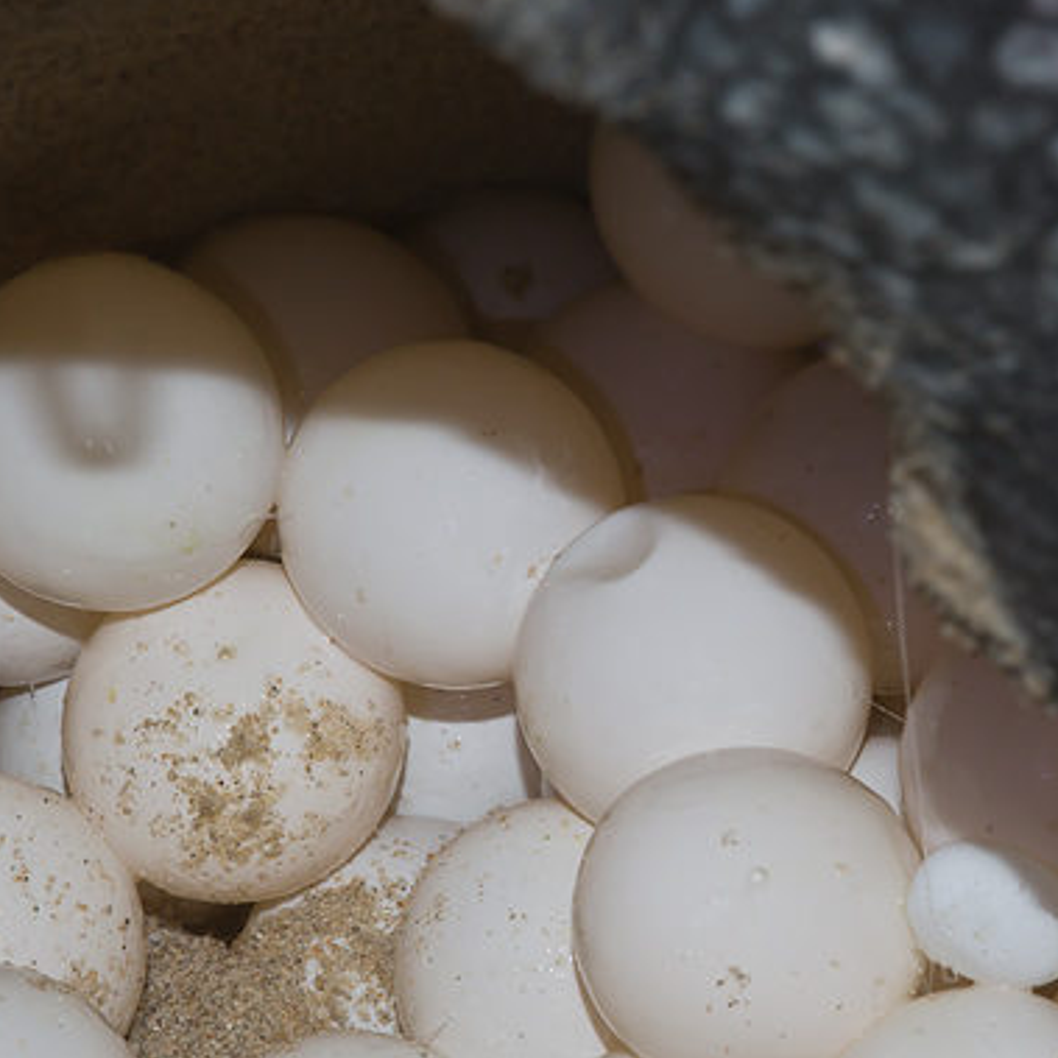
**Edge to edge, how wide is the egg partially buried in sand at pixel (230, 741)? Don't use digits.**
Five centimetres.

